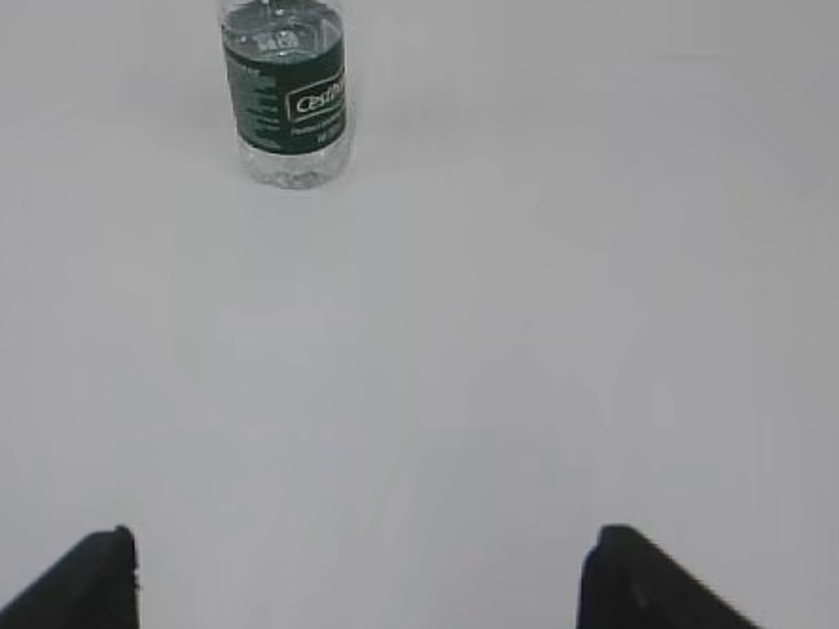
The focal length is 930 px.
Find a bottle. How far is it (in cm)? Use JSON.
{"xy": [285, 86], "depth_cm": 44.6}
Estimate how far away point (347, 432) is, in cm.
40.4
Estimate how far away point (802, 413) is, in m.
0.404
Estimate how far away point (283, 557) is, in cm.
36.9
